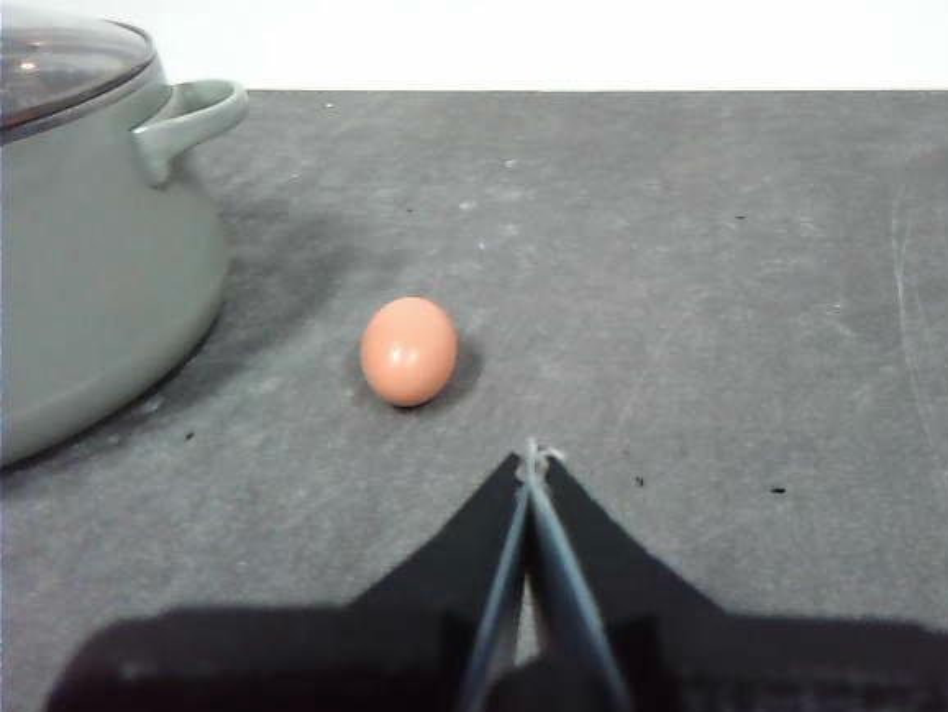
measured depth of the pot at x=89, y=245	11 inches
the egg camera distance	12 inches
the pot left/right of gripper	left
the egg L/R of the gripper	left
